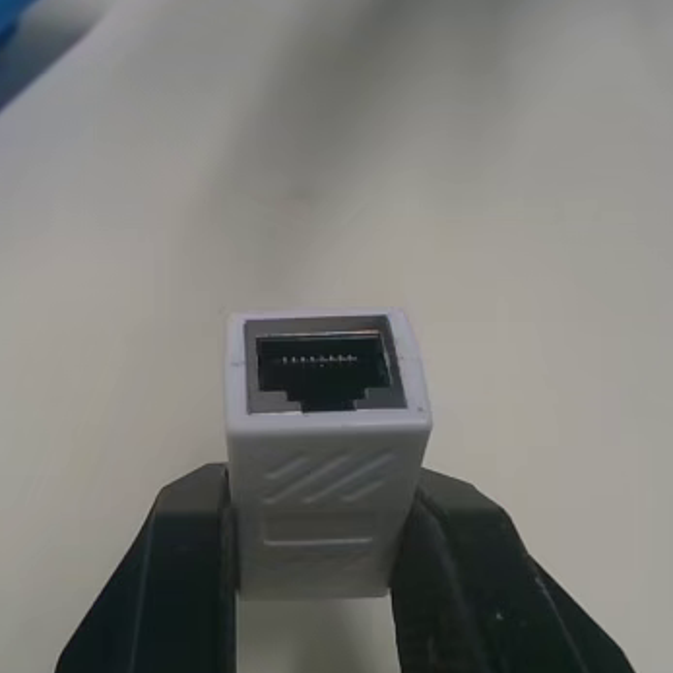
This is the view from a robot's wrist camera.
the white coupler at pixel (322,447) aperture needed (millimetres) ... 20
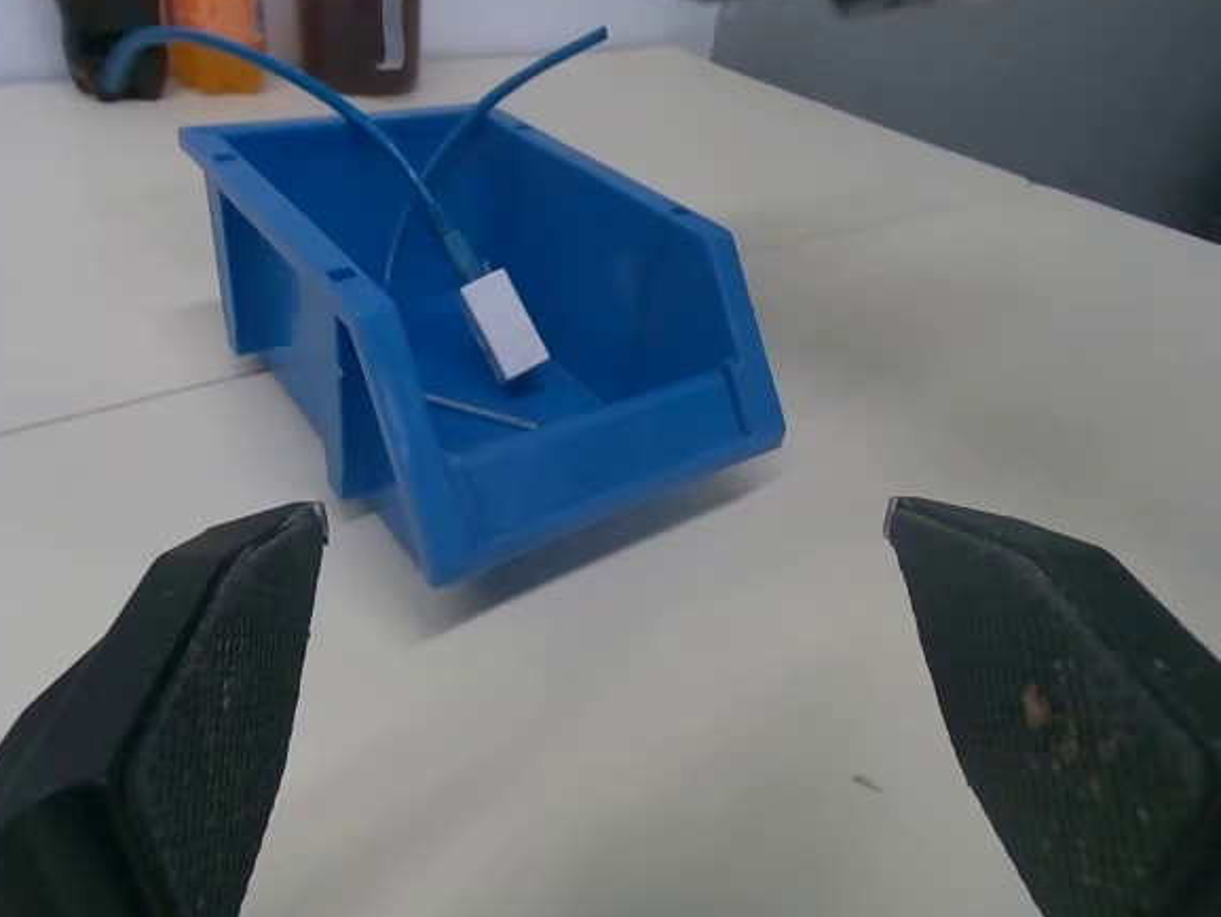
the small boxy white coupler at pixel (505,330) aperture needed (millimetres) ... 18
